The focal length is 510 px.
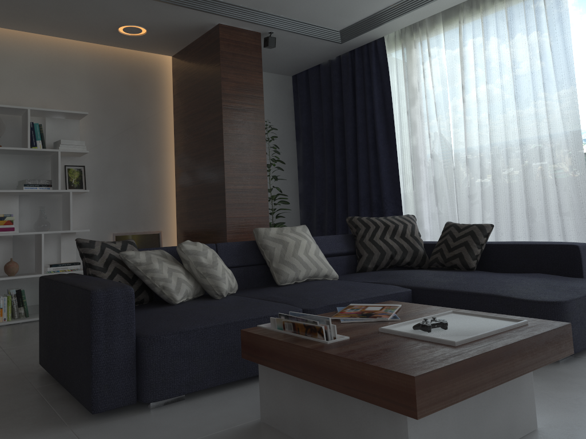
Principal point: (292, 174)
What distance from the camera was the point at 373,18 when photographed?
15.2 ft

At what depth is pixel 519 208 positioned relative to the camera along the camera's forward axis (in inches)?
161

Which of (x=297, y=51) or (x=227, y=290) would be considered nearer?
(x=227, y=290)

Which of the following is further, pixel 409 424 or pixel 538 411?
pixel 538 411

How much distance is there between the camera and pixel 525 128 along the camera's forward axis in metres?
4.03

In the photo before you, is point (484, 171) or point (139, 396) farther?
point (484, 171)

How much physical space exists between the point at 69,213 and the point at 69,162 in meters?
0.58

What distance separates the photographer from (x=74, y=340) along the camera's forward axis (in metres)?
2.14

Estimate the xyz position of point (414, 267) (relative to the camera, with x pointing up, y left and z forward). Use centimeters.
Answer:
(-71, -93, 388)

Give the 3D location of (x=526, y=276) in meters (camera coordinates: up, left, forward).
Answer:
(-0.62, -1.41, 3.05)

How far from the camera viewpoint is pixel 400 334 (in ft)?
5.33

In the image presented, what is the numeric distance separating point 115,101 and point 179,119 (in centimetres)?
66

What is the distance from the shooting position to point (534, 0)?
396 cm

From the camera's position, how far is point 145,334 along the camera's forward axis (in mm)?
2066

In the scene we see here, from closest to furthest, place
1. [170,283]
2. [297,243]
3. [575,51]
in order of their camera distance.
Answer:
[170,283] < [297,243] < [575,51]

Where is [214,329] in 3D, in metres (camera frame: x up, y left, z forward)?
(-0.67, 0.34, 2.19)

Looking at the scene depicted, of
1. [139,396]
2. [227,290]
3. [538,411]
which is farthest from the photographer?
[227,290]

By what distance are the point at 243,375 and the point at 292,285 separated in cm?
98

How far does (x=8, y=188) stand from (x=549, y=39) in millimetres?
4662

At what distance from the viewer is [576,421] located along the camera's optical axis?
1.72m

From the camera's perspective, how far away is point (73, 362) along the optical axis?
2.14 meters

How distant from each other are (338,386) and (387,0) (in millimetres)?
3602

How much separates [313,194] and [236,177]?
1732mm
